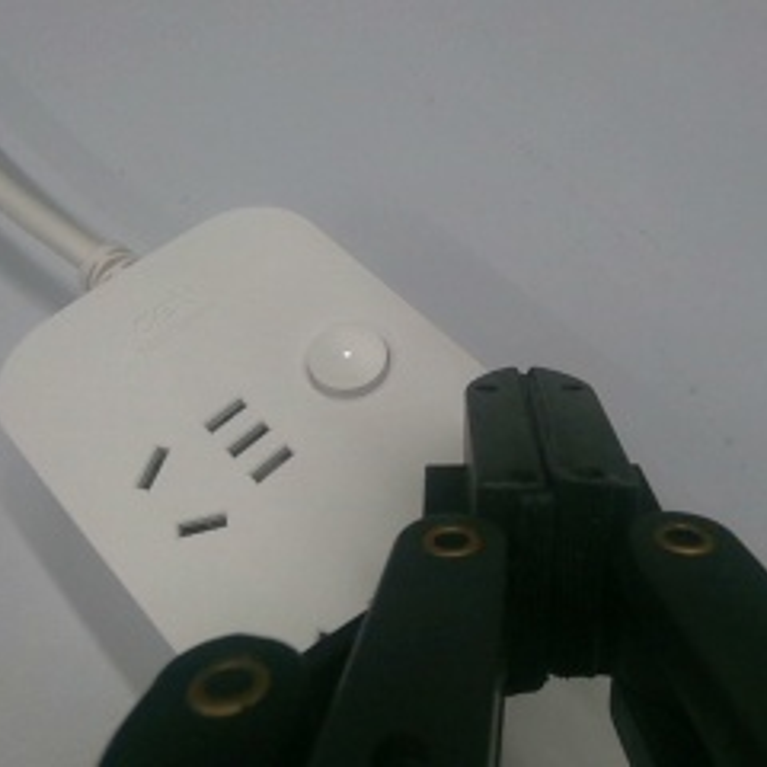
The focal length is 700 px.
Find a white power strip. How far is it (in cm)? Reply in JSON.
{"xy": [228, 401], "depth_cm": 12.0}
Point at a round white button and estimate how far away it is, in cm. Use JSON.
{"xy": [346, 353], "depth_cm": 12.3}
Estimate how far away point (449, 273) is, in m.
0.175
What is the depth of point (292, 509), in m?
0.110
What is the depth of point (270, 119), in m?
0.202
